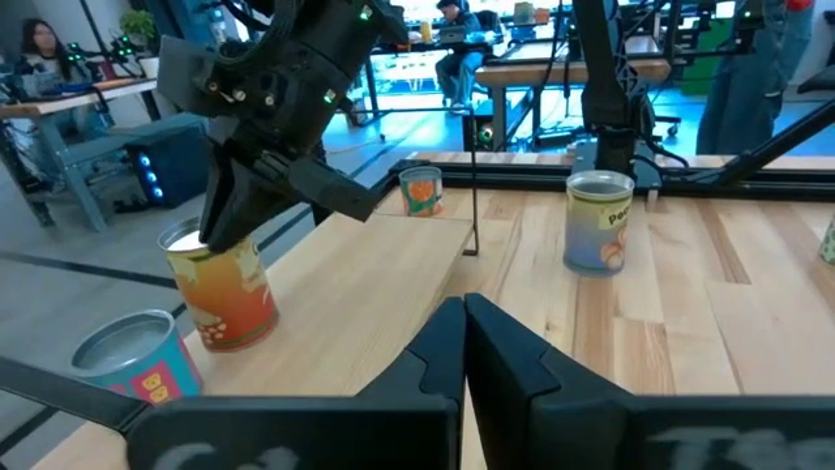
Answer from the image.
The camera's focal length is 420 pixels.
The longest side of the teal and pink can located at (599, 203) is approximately 11.4 centimetres.
